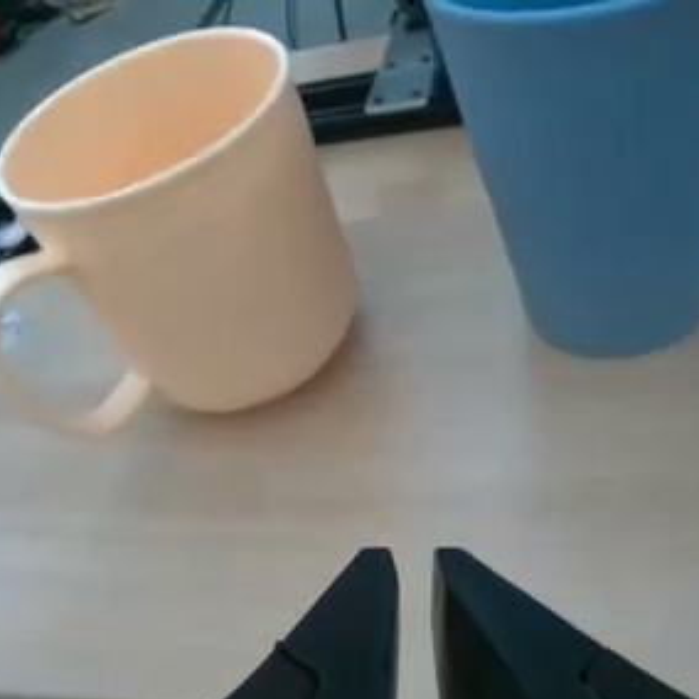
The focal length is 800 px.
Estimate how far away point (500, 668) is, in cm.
7.4
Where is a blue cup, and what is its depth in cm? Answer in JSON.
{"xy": [611, 87], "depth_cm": 15.8}
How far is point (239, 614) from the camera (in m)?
0.21
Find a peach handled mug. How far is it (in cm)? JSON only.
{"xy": [163, 185], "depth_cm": 18.7}
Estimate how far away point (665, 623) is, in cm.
17.9
